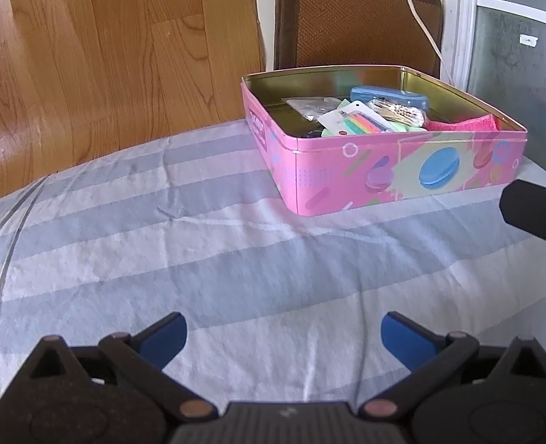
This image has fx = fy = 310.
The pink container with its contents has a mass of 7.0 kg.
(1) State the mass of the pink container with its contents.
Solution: 7.0 kg
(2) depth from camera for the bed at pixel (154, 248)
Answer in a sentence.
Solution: The bed at pixel (154, 248) sits about 25.5 centimetres away.
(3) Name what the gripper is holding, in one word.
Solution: Nothing
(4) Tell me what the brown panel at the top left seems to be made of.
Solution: It seems to be made of wood.
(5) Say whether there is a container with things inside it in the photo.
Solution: Yes, there is.
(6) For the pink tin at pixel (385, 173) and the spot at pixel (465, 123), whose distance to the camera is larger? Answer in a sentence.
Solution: The spot at pixel (465, 123) is the farther one.
